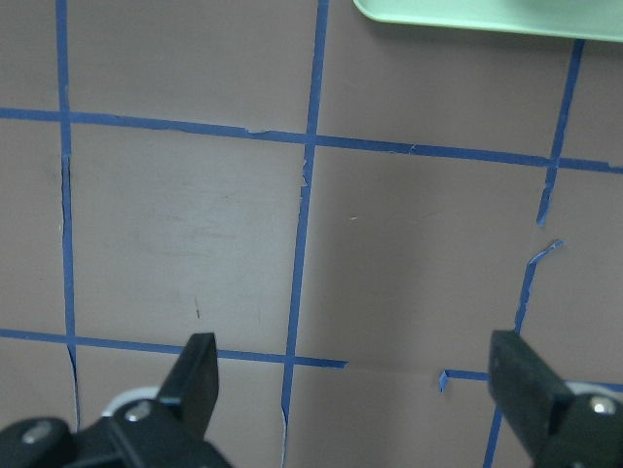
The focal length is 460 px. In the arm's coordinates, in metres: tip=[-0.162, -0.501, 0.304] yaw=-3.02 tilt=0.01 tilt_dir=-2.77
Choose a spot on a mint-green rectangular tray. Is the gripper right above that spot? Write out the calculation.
Mint-green rectangular tray: at (563, 19)
Where the gripper would land: (333, 209)
Gap right in the image ~ 0.210 m
Gap up in the image ~ 0.174 m
Image right, in the arm's axes = (cos(yaw), sin(yaw)) = (cos(-3.02), sin(-3.02)) = (-0.993, -0.121)
Image up, in the arm's axes = (-sin(yaw), cos(yaw)) = (0.121, -0.993)
Move = gap right * image right + gap up * image up = 0.210 * (-0.993, -0.121) + 0.174 * (0.121, -0.993) = (-0.187, -0.198) m
Goal = tip + move = (-0.162, -0.501) + (-0.187, -0.198) = (-0.349, -0.699) m
Length of the move = sqrt((-0.187)**2 + (-0.198)**2) = 0.272 m
Lined up (within 0.02 m)? 0.272 >= 0.02, so no
